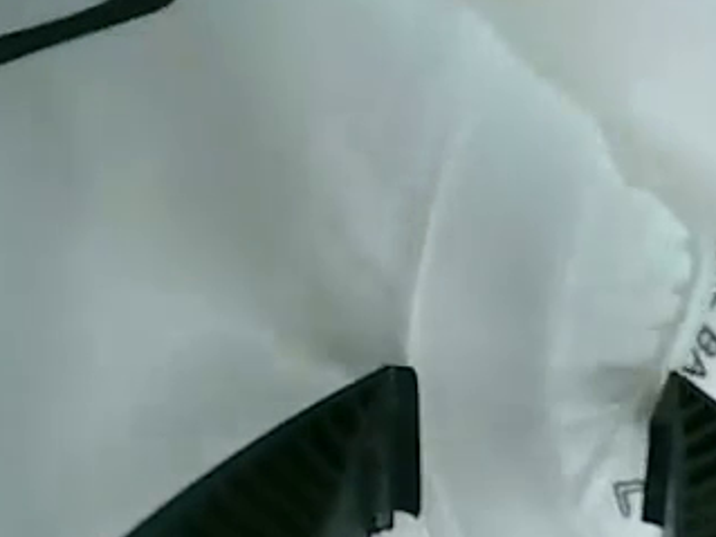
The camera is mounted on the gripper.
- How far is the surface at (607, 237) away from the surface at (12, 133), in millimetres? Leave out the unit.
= 83
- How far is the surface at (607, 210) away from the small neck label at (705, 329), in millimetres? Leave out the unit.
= 23
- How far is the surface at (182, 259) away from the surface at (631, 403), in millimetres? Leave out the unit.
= 68
